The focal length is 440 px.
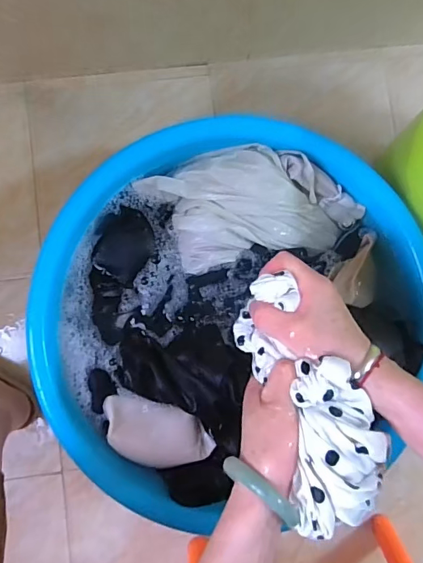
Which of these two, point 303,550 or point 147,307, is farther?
point 303,550

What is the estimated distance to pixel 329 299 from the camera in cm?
36.6

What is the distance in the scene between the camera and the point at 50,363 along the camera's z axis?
53.9 cm

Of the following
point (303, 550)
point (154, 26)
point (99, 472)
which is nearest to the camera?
point (99, 472)

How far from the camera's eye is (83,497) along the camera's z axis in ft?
2.27

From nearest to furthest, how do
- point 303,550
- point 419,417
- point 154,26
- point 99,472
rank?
point 419,417, point 99,472, point 154,26, point 303,550

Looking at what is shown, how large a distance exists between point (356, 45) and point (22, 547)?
37.43 inches

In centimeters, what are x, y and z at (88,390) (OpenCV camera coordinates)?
(-15.0, 13.2, 55.6)

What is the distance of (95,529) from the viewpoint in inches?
27.19

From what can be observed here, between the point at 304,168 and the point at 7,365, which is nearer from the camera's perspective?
the point at 304,168

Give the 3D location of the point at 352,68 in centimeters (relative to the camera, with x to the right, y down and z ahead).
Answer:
(23.7, -36.0, 71.8)

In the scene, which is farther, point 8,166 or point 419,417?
point 8,166

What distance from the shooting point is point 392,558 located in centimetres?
65.4

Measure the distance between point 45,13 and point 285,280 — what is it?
504 millimetres

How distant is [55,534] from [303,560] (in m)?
0.37

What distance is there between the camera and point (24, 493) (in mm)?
699

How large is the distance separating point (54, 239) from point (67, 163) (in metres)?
0.23

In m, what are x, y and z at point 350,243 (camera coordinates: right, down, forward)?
(0.186, -0.052, 0.582)

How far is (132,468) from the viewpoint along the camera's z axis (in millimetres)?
548

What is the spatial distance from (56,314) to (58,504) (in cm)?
33.2

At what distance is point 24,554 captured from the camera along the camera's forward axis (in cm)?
69.9

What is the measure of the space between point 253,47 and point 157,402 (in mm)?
562

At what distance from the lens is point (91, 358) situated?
1.835 ft
